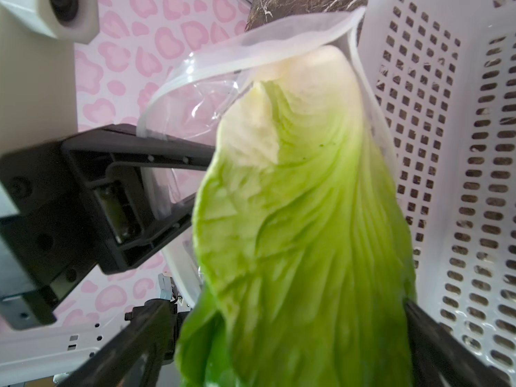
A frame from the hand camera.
For the hand to aim right at the white perforated basket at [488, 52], up or down according to its camera?
=> Up
Where does the white perforated basket sit laterally compared with the fingertips (centimetres)?
=> 17.8 centimetres right
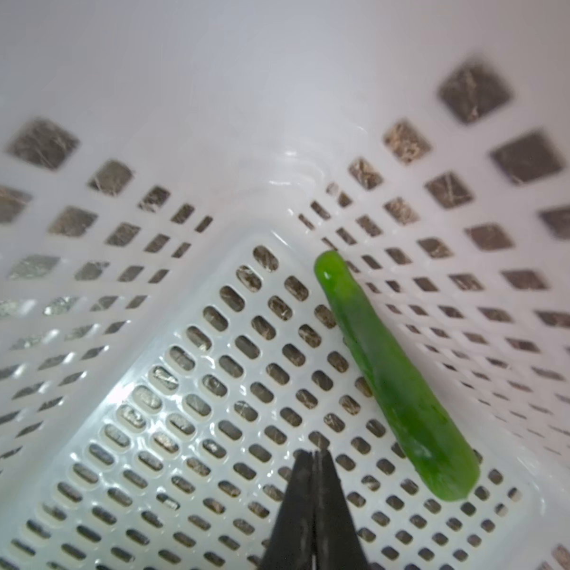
Where does the green pepper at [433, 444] sit laterally compared with the fingertips (centimetres)?
=> 4.7 centimetres right
